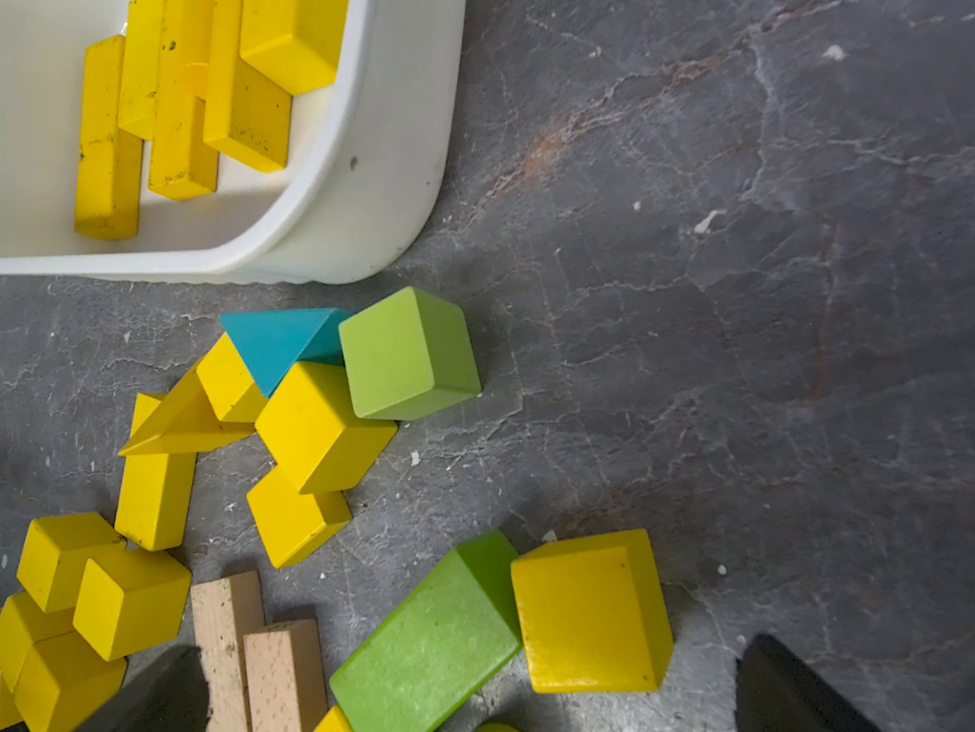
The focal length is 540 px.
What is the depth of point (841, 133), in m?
0.134
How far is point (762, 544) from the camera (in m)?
0.136
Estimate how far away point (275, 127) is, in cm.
21.5
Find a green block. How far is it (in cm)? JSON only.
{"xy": [446, 638], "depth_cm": 14.3}
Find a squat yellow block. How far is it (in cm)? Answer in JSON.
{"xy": [325, 445], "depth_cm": 16.8}
